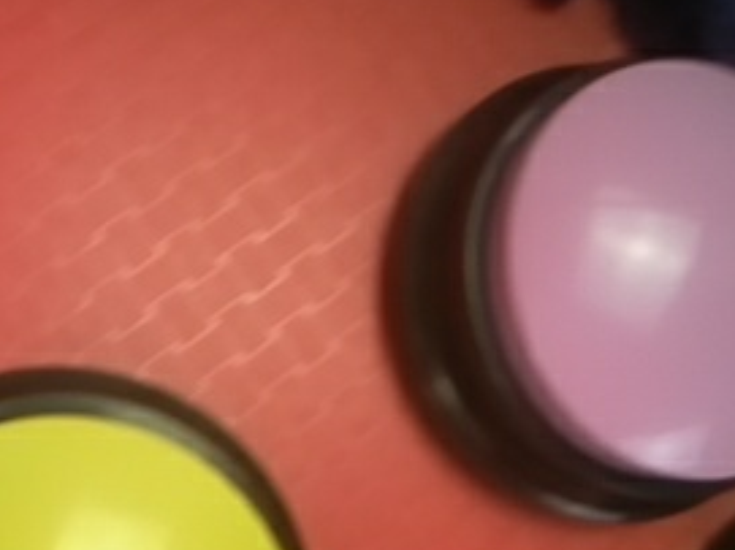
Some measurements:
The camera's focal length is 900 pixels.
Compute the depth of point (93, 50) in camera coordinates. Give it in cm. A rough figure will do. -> 16
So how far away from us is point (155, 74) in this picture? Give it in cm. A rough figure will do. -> 17
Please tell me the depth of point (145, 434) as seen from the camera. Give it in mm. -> 126
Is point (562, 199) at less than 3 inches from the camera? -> no
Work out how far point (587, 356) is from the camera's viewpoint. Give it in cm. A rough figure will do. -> 15
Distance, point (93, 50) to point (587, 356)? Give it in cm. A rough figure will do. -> 10
